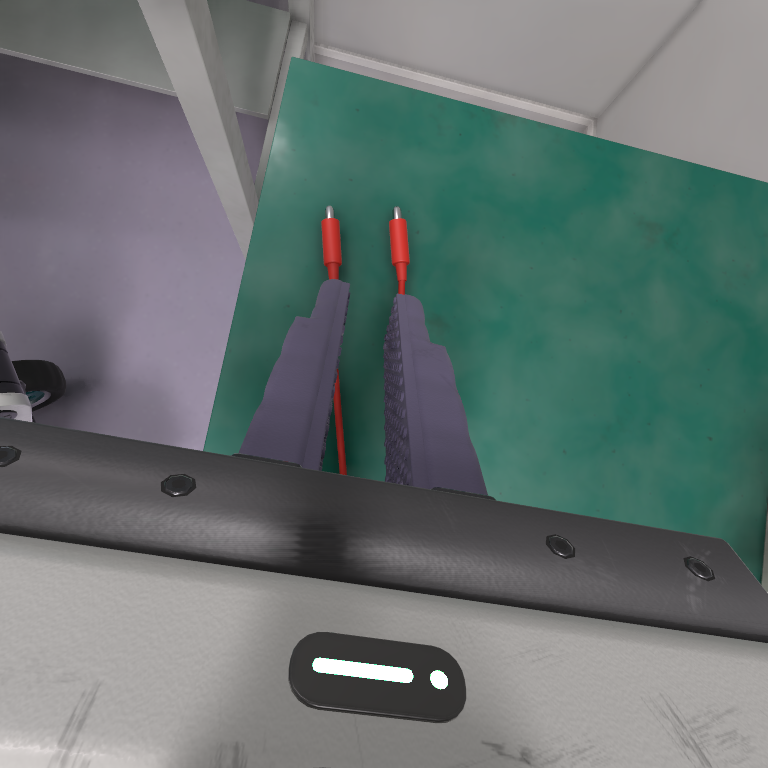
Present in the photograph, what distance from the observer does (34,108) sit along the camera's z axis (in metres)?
1.060

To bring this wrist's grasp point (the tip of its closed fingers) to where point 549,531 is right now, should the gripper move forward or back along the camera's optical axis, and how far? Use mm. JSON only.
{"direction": "back", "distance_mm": 127}

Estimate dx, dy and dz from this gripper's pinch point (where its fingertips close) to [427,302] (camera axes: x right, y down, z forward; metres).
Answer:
(0.033, -0.020, 0.089)

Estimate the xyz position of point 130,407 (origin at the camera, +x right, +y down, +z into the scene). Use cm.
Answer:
(-52.8, 4.9, 102.2)

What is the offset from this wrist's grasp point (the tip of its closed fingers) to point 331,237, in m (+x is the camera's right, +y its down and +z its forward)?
(-0.023, -0.055, 0.075)

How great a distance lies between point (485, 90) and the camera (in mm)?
1096

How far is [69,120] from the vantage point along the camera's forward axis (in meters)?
1.067

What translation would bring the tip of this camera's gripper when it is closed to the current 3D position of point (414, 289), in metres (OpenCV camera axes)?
(0.025, -0.028, 0.089)

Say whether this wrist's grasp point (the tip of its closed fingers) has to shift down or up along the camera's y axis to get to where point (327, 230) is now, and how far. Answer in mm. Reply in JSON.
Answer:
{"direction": "up", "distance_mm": 59}

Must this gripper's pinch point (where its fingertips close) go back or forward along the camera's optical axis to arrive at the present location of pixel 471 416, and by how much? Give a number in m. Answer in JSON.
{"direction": "forward", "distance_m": 0.085}

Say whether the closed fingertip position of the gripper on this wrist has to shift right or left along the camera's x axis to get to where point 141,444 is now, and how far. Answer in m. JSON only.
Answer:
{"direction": "left", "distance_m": 0.031}

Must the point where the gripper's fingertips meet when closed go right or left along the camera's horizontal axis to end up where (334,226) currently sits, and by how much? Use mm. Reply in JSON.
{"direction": "left", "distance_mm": 22}

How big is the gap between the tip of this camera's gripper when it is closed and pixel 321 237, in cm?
10.7

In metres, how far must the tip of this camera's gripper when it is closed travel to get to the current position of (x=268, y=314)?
0.097

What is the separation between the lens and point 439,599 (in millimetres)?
64

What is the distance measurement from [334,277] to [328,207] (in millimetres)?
42

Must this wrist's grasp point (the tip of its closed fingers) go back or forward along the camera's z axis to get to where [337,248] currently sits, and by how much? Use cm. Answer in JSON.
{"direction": "forward", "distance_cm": 7.6}

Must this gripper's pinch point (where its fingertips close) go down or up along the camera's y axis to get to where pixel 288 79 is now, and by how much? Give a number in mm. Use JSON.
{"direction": "up", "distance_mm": 156}

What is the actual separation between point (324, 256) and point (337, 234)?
0.015 m
